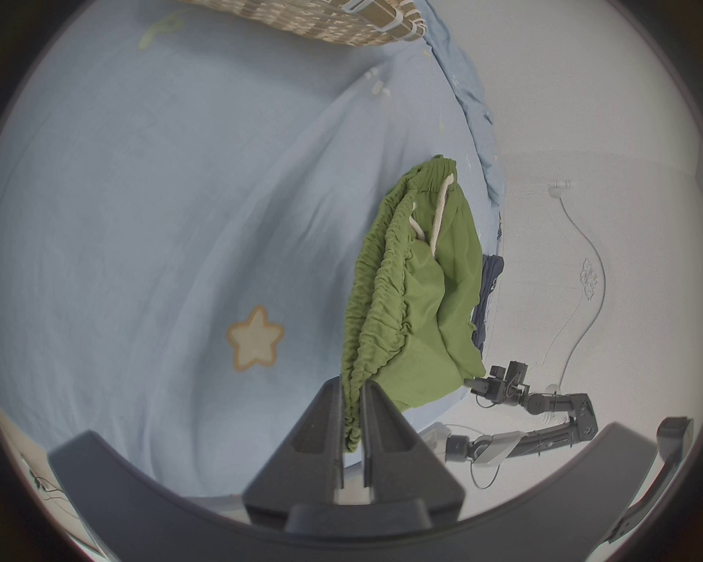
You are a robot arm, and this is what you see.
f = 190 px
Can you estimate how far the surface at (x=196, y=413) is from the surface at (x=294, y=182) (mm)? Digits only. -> 146
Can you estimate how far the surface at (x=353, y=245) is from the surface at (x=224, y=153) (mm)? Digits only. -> 106
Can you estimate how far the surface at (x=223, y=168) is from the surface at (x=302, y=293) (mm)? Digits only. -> 85
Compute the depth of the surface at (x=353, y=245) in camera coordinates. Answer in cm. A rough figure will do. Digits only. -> 15
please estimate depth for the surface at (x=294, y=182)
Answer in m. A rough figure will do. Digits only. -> 0.11
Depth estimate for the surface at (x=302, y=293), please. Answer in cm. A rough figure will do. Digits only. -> 12
